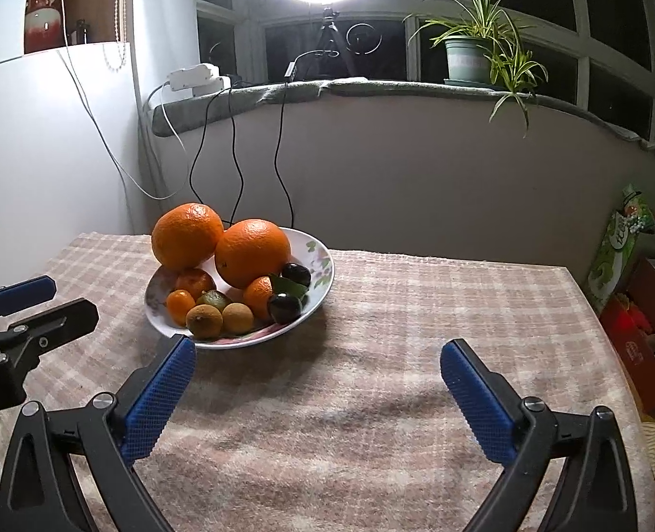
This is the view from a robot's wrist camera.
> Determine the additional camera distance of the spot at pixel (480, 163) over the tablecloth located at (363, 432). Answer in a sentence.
The additional distance from the camera to the spot at pixel (480, 163), beyond the tablecloth located at (363, 432), is 33.9 centimeters.
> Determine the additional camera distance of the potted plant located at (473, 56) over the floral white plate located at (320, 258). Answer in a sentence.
The additional distance from the camera to the potted plant located at (473, 56), beyond the floral white plate located at (320, 258), is 14.8 centimeters.
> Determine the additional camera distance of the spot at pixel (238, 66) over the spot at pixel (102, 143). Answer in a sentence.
The additional distance from the camera to the spot at pixel (238, 66), beyond the spot at pixel (102, 143), is 58.3 centimeters.
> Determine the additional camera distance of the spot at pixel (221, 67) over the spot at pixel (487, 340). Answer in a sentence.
The additional distance from the camera to the spot at pixel (221, 67), beyond the spot at pixel (487, 340), is 78.2 centimeters.
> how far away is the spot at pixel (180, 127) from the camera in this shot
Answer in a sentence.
Measured from the camera, the spot at pixel (180, 127) is 56.3 centimeters away.
